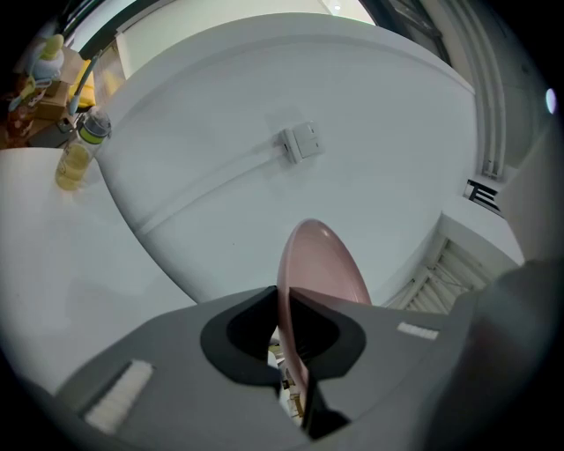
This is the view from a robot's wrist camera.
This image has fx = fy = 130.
Query: what is distance between the surface at <256, 210> and the surface at <247, 296>
No need to be exact.
Result: about 29 centimeters
Query: Depth of the plate seen at <322, 265> from the viewer? No need to be exact.
Result: about 18 centimeters
Query: In the actual world, the plate seen at <322, 265> is how far from the surface at <240, 185>? No need to be exact.
Result: about 27 centimeters
Query: Out of the surface at <256, 210> and the surface at <382, 289>, which is closer in?
Result: the surface at <256, 210>
Query: How far apart, point to point, are the surface at <292, 199> and the surface at <382, 289>? No need to be exact.
Result: about 123 centimeters
Query: Quick one: the surface at <240, 185> or the surface at <292, 199>, which is farther out from the camera?
Result: the surface at <292, 199>
Query: distance from camera to the surface at <264, 247>? No need to be exact.
Result: about 42 centimeters
